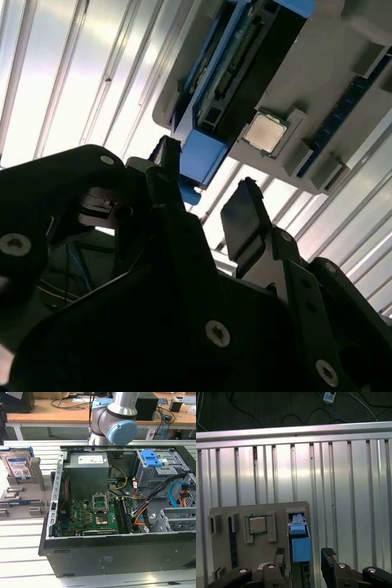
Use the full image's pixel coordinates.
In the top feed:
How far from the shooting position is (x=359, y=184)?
37.4 cm

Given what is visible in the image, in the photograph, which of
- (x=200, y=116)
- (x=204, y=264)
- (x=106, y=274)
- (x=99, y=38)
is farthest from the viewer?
(x=106, y=274)

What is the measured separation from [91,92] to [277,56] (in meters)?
0.21

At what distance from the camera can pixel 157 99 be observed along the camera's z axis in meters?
0.31

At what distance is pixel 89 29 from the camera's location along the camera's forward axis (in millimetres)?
279

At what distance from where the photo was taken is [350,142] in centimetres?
33.7

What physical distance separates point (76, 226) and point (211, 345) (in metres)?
0.06

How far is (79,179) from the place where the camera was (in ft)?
0.31

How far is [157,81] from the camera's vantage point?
30.5 centimetres

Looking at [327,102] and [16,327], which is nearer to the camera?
[16,327]

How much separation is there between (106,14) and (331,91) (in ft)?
0.71

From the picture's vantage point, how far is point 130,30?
0.28 metres

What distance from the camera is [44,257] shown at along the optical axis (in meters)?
0.07

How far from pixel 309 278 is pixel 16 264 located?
8.1cm

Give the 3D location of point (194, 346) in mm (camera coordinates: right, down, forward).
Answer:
(0, 29, 62)

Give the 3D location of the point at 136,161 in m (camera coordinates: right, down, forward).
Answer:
(-0.024, -0.014, 0.128)

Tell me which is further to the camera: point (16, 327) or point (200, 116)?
point (200, 116)
